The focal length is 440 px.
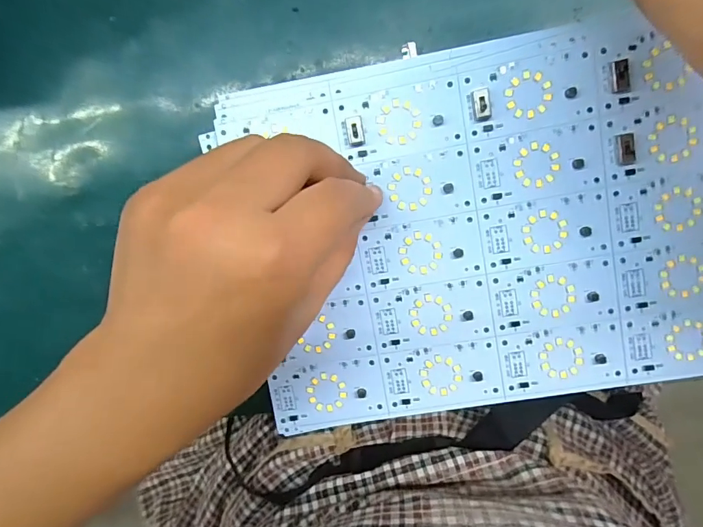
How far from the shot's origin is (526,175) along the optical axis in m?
0.211

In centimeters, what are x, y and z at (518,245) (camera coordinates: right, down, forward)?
(8.1, -0.9, 21.7)

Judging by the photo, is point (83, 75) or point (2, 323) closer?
point (83, 75)

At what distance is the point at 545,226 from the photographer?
0.214 meters

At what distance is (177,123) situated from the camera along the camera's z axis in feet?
0.904

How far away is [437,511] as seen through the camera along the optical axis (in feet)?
0.640

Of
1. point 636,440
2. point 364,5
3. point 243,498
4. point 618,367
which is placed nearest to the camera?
point 618,367

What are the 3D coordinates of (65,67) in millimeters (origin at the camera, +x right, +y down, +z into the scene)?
(-183, -125, 284)

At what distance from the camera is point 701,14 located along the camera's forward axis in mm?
137

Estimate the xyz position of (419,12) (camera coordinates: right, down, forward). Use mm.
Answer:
(40, -148, 262)

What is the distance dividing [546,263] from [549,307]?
0.073 feet

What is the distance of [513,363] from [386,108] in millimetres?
141

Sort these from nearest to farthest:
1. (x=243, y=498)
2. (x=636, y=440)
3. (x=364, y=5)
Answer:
1. (x=364, y=5)
2. (x=243, y=498)
3. (x=636, y=440)

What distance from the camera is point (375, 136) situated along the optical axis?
0.215 m

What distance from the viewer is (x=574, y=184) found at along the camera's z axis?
0.687 ft

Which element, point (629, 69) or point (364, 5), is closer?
point (629, 69)

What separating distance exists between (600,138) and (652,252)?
5.9cm

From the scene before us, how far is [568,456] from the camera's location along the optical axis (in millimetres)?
288

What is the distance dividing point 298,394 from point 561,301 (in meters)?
0.142

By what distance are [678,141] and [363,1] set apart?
0.184m

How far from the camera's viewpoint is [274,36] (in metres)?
0.268

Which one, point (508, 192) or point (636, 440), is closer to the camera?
point (508, 192)
